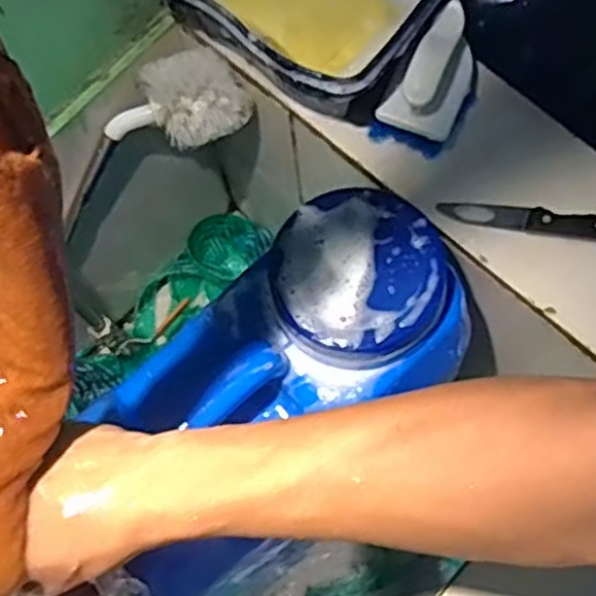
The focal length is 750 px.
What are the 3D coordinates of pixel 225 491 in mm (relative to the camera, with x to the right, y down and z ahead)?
(-31, 83, 313)

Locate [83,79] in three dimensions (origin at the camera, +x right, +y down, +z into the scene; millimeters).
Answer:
(-179, -181, 650)

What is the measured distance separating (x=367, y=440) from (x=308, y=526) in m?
0.045

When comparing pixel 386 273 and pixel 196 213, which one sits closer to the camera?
pixel 386 273

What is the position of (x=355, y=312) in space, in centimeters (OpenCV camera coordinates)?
(3.8, 1.1, 49.5)

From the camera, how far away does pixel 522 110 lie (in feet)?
2.041

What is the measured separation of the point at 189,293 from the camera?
954 mm

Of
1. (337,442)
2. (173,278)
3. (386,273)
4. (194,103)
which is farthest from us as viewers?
(173,278)

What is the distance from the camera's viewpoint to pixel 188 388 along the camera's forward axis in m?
0.547

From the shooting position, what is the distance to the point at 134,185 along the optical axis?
93.3cm

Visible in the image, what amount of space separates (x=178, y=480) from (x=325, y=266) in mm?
227

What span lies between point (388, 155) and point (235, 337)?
0.197m

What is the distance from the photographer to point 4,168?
0.230 metres

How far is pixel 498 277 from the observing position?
1.899 feet

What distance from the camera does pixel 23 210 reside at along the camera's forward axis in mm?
248

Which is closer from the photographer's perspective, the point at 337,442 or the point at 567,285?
the point at 337,442

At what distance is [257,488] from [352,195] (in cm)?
26.5

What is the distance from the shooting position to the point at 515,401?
0.292 meters

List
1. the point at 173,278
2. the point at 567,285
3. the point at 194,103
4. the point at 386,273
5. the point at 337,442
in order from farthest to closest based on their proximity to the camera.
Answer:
the point at 173,278
the point at 194,103
the point at 567,285
the point at 386,273
the point at 337,442

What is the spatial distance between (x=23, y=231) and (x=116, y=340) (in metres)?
0.612

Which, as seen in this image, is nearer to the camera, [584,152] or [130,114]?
[584,152]

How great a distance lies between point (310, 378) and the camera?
517 mm

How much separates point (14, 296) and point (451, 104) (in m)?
0.411
